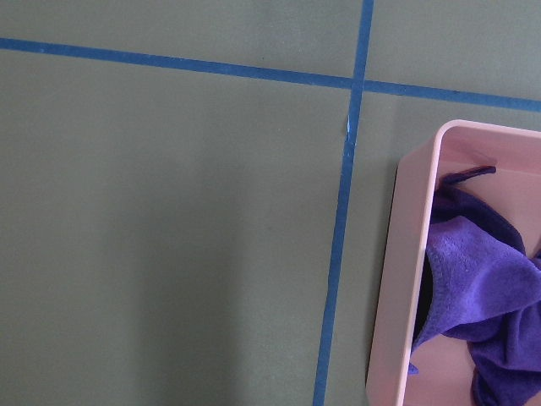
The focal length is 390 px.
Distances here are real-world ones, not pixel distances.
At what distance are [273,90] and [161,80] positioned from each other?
10.2cm

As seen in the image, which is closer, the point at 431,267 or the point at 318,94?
the point at 431,267

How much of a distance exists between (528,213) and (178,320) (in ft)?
1.077

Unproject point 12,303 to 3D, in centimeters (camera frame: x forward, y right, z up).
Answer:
(35.5, -23.6, -9.2)

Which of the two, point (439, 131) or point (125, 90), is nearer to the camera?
point (439, 131)

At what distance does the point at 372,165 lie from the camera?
1.154ft

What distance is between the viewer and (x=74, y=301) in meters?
0.355

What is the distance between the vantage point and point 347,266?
352 mm

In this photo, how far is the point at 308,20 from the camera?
1.155 feet

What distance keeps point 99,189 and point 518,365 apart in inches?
15.01

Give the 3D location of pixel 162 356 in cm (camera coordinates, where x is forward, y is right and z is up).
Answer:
(35.5, -9.9, -14.0)

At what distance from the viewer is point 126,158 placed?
0.353 meters

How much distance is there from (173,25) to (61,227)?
20.8 cm

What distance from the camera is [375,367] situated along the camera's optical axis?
1.055ft

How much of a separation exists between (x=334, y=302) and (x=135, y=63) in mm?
281

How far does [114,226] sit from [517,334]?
345mm

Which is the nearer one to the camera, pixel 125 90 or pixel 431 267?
pixel 431 267

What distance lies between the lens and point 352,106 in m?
0.352

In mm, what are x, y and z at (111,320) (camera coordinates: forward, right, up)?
(355, -146, -107)

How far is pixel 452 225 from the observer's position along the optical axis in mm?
280

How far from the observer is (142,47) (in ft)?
1.158
